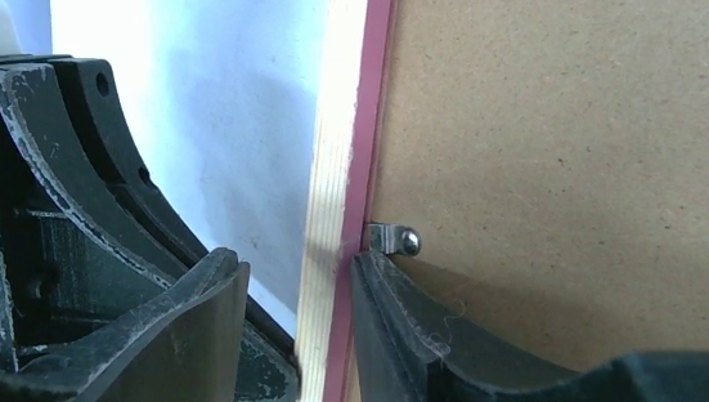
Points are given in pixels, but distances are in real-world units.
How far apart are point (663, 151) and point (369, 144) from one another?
7.4cm

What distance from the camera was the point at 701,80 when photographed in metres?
0.095

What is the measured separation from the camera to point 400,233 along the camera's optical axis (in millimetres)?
153

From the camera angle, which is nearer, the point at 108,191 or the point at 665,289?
the point at 665,289

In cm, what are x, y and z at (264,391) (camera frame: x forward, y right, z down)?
(16.9, -2.8, 5.8)

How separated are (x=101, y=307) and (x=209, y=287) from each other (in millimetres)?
65

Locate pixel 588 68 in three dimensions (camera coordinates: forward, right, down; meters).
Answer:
(0.108, 0.044, -0.025)

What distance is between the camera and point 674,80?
0.098 meters

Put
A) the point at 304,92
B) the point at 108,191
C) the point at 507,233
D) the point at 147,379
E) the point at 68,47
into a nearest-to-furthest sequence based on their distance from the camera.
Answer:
1. the point at 147,379
2. the point at 507,233
3. the point at 108,191
4. the point at 304,92
5. the point at 68,47

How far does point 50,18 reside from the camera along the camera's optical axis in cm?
40.4

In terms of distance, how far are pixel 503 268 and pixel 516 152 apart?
26 mm

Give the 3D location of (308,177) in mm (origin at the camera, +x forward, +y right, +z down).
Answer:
(186, -16, -8)

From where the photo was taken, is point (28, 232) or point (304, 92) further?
point (304, 92)

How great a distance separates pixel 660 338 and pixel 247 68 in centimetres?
15.6

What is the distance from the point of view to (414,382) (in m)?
0.076

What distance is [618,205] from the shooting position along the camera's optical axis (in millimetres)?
108

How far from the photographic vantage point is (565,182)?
115mm

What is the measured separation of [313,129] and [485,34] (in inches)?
2.81

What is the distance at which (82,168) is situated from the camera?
0.472 feet

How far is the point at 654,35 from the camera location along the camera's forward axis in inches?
3.91

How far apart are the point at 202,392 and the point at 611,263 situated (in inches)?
3.10

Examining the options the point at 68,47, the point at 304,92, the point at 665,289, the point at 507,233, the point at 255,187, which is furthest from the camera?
the point at 68,47
